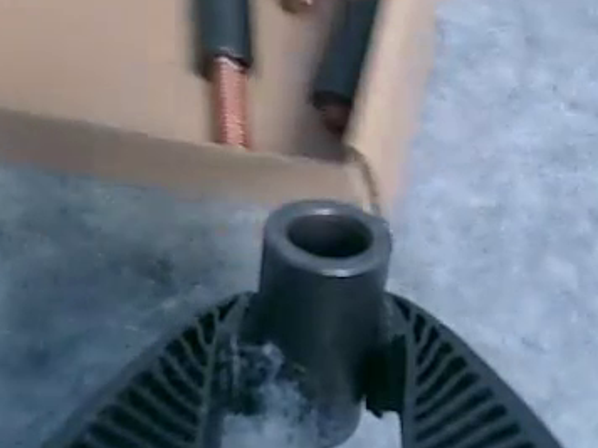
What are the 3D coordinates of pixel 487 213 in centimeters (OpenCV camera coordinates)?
(5.2, -0.3, 20.6)

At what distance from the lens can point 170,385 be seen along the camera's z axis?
0.10 metres

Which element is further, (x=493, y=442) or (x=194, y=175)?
(x=194, y=175)

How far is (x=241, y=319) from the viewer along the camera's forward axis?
0.12 meters

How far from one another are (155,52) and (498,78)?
106 mm

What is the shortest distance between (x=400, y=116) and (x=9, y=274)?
12.1cm

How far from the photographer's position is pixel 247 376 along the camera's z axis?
0.373 ft

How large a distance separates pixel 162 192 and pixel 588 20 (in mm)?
137

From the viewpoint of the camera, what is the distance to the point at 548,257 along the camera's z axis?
200 millimetres

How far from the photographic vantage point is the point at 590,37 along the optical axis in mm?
216

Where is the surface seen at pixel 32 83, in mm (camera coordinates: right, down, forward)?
(-83, -44, 243)

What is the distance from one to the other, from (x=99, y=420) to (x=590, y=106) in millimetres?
167

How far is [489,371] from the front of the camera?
104 mm

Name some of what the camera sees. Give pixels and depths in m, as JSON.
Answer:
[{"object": "sleeve", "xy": [323, 287], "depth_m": 0.105}]

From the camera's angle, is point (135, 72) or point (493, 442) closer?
point (493, 442)

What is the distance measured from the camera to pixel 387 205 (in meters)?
0.20

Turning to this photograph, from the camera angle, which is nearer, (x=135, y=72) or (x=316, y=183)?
(x=316, y=183)

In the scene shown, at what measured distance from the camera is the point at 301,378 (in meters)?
0.11
